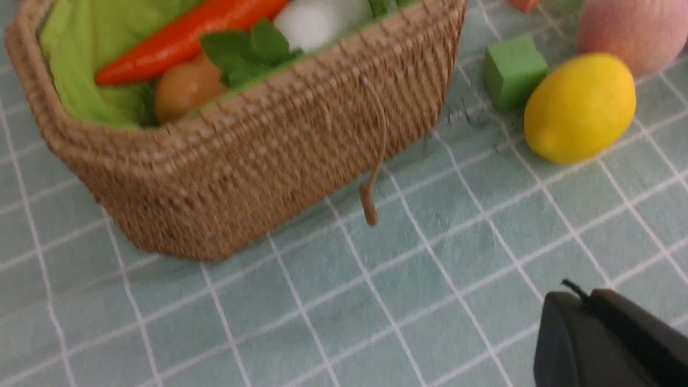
**How far away does the spot at pixel column 419, row 349 sit from the point where this was shot (inches)? Tell me briefly.**
The depth of the spot at pixel column 419, row 349 is 14.4 inches.

**How much distance separates the camera from the basket at column 264, row 144 (inches)? Tell me briefly.**
From the viewpoint of this photo, the basket at column 264, row 144 is 12.5 inches away.

**What distance is the spot at pixel column 578, row 68 from the camera at (inches)? Tell me briefly.**
Along the camera's viewing axis, the spot at pixel column 578, row 68 is 15.0 inches out.

